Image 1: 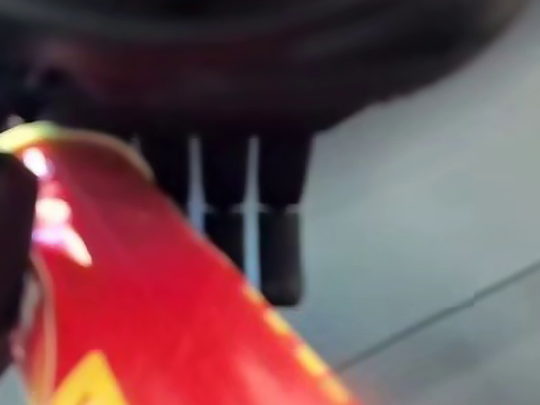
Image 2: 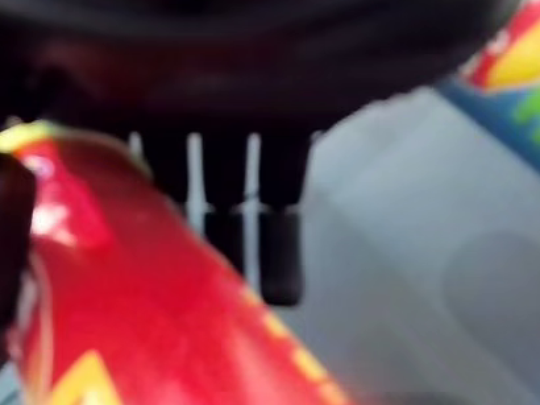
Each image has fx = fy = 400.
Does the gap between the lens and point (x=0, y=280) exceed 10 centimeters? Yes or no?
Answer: no
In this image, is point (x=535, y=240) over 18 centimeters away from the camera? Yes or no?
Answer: yes
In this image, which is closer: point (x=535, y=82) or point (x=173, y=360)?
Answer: point (x=173, y=360)
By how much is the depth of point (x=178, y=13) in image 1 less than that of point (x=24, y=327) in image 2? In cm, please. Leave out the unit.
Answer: 2.0
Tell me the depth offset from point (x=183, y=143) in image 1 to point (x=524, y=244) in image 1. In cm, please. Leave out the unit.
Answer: 17.8
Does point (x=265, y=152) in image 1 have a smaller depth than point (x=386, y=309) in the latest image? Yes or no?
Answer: yes
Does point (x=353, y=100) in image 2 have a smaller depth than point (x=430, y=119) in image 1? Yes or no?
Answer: yes
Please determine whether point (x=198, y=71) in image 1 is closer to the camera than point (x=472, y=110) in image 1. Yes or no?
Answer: yes
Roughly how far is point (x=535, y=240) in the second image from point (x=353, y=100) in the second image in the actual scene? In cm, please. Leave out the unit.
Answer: 21.0
